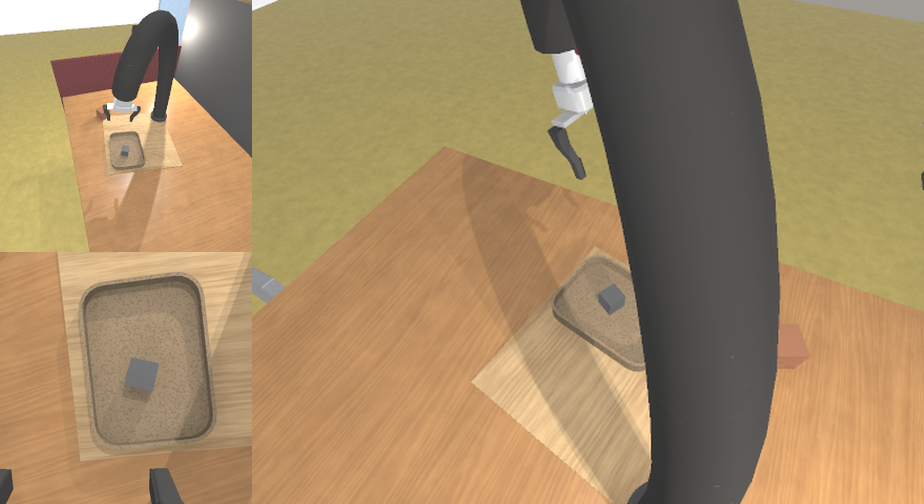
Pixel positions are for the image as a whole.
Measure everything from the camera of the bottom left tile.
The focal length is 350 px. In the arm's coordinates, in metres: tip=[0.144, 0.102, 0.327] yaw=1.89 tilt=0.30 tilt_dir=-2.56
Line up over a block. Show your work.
Block: at (142, 374)
Spot straight below the gripper: (120, 423)
Gap right in the picture: about 0.027 m
Gap up in the picture: about 0.060 m
Picture right, in the arm's axes = (cos(yaw), sin(yaw)) = (cos(1.89), sin(1.89)) = (-0.314, 0.949)
Picture up, in the arm's axes = (-sin(yaw), cos(yaw)) = (-0.949, -0.314)
Move = gap right * picture right + gap up * picture up = 0.027 * (-0.314, 0.949) + 0.060 * (-0.949, -0.314) = (-0.065, 0.007) m
Goal = tip + move = (0.144, 0.102) + (-0.065, 0.007) = (0.079, 0.109) m
Length of the move = sqrt((-0.065)^2 + 0.007^2) = 0.065 m
Lined up already (within 0.02 m)? 0.065 >= 0.02, so no
